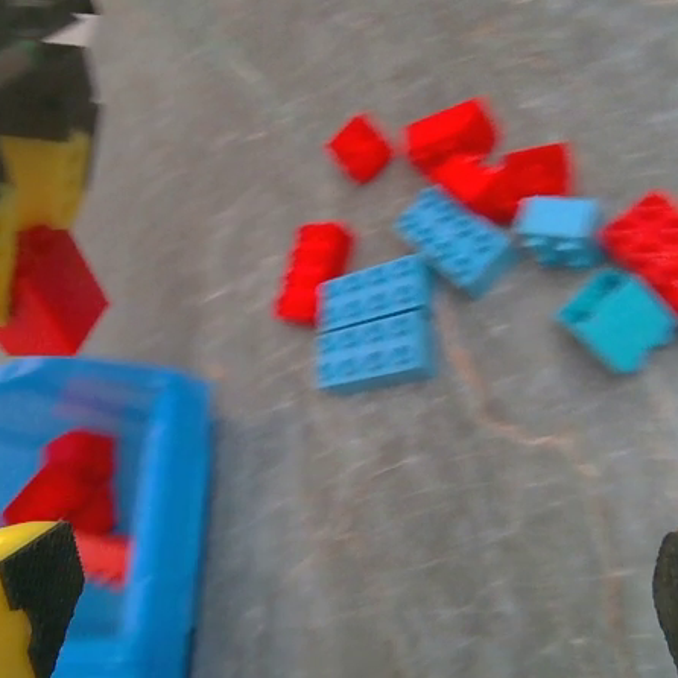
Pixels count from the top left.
- How far do the arm's fingertips sit from the light-blue plastic brick at x=464, y=245 (metres)?
= 0.234
- Along the gripper's pointing direction, would the light blue brick at x=396, y=286 lie beyond a 0.5 meters advance? Reply YES or NO.
= NO.
- My fingers vs the light blue brick at x=396, y=286: how far apart, left to right (metres)?
= right: 0.014
